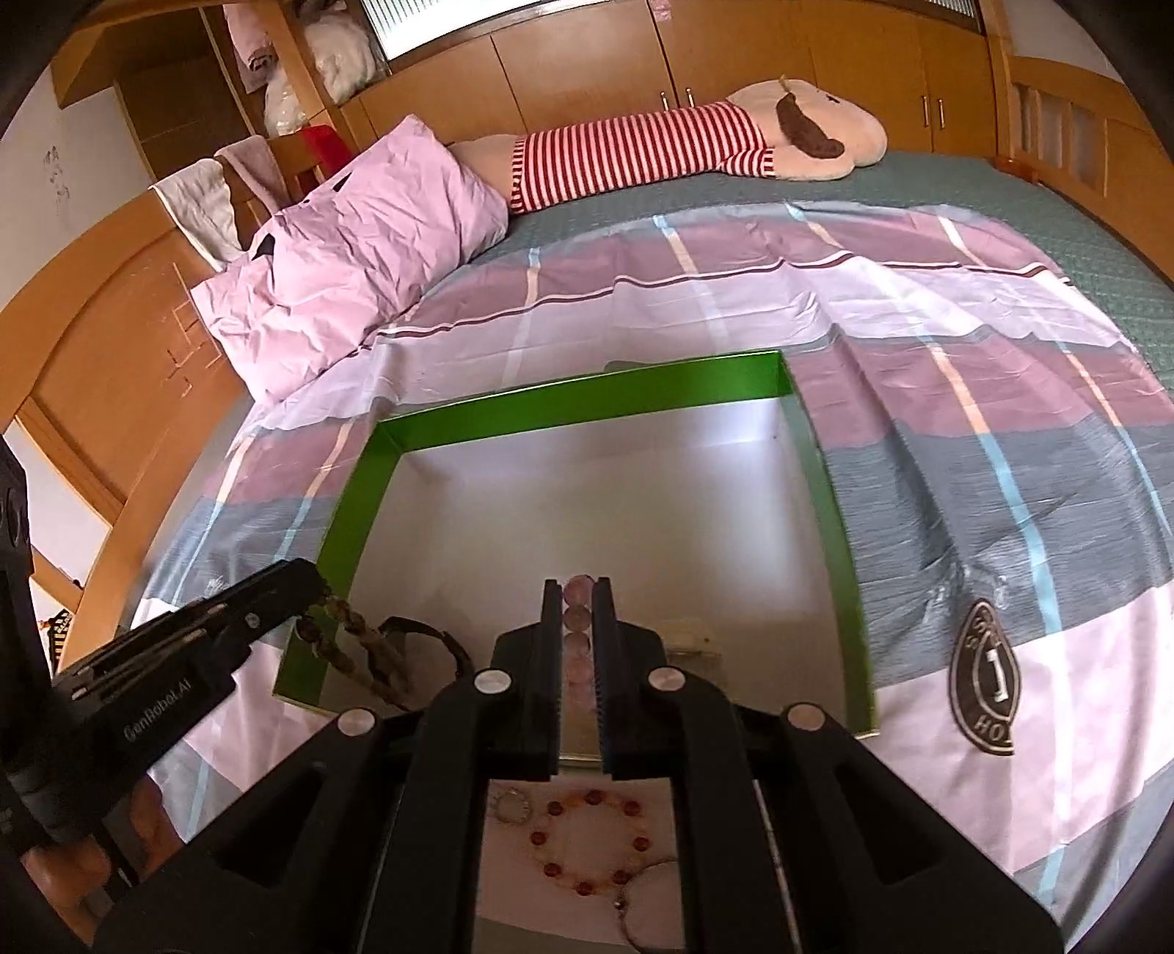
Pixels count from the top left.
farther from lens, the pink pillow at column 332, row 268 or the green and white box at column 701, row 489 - The pink pillow.
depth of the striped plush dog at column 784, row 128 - 60.6 cm.
